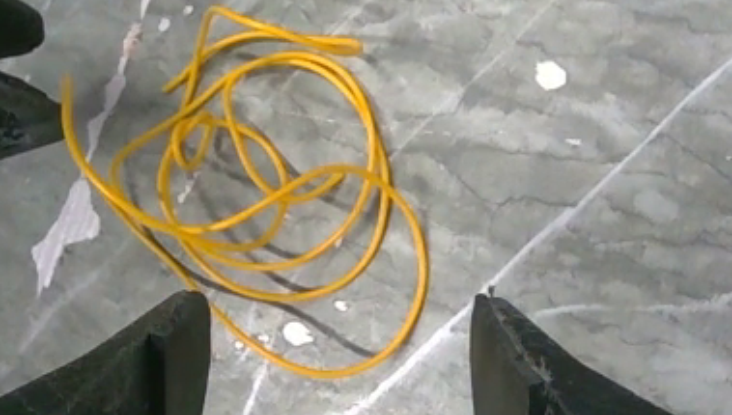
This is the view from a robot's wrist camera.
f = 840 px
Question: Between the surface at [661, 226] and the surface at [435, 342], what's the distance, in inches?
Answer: It's about 2.5 in.

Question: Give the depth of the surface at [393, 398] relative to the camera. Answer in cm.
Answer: Close to 21.8 cm.

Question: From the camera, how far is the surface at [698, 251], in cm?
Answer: I'd estimate 19.1 cm.

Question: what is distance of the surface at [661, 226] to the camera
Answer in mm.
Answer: The camera is 194 mm from the surface at [661, 226].

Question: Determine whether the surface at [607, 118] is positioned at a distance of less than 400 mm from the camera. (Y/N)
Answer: Y

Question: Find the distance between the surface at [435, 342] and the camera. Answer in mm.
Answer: I'd estimate 214 mm.

